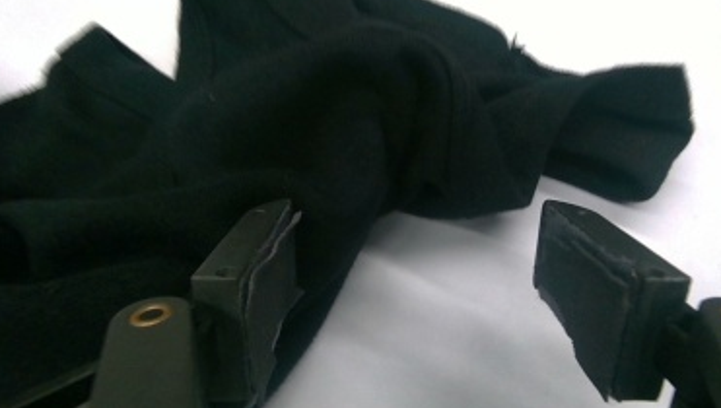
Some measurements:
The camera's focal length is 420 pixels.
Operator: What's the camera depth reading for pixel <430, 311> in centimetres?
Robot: Somewhere near 12.2 centimeters.
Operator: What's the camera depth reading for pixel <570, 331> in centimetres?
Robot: Somewhere near 8.1 centimeters.
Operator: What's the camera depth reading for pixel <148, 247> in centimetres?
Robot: Somewhere near 11.2 centimeters.
